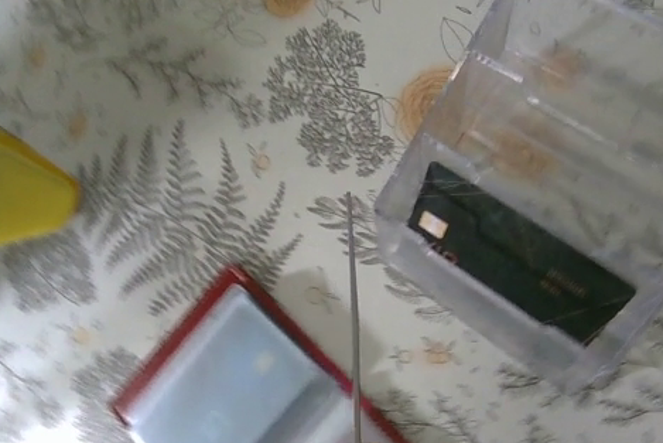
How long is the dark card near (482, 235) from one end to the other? 8.4 centimeters.
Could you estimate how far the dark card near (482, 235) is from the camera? 20.9 centimeters.
